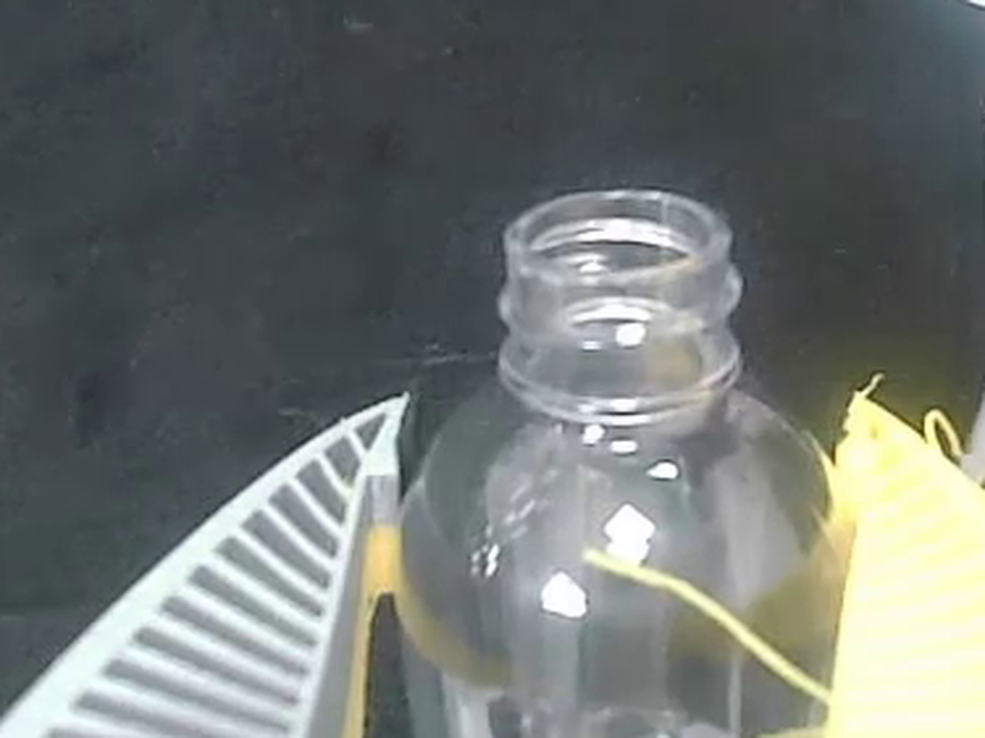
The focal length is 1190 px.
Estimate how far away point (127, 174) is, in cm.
16.0
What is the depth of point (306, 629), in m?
0.097
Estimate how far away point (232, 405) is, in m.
0.161
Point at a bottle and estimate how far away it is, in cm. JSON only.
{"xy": [581, 713], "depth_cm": 10.5}
